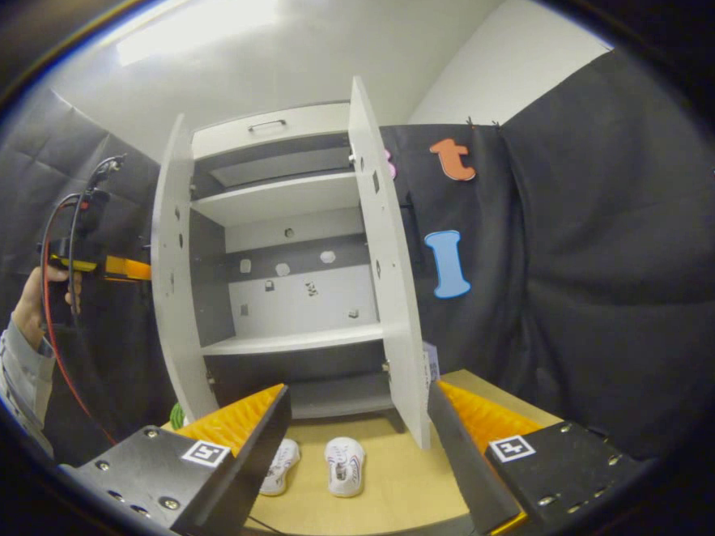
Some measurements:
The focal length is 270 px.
How do pixel (223, 180) and pixel (331, 134) compare, which is closer to the camera?
Pixel (331, 134)

Compute the norm of the vector from the white shoe cabinet seen at (279, 200) to pixel (331, 134).
0.271 m

Which is at a greater distance from the camera, pixel (502, 304) or the white shoe cabinet seen at (279, 200)?
Pixel (502, 304)

I'd like to know the distance between pixel (564, 315) and pixel (492, 242).
0.494 m

How far away from the viewer does pixel (492, 242) sit?
1.042 m

Pixel (186, 408) is less than 0.6 m from camera, true? (yes/no)
Yes

